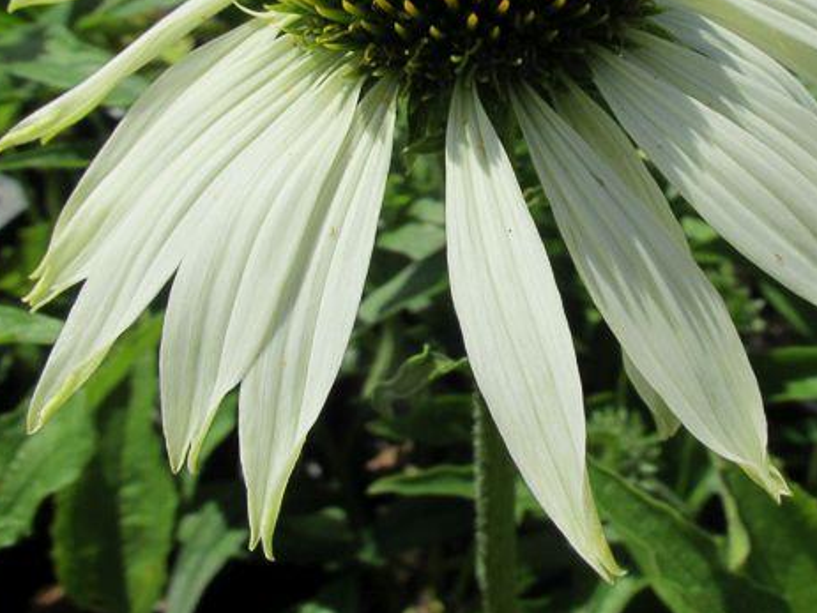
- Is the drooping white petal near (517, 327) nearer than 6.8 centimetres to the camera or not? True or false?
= False.
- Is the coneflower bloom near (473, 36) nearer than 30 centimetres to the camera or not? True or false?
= True.
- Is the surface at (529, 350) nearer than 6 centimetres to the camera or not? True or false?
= False.
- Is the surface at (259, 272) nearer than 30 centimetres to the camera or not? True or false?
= True.
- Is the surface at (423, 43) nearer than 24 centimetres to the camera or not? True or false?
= True.
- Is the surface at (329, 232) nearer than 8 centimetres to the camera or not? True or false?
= False.
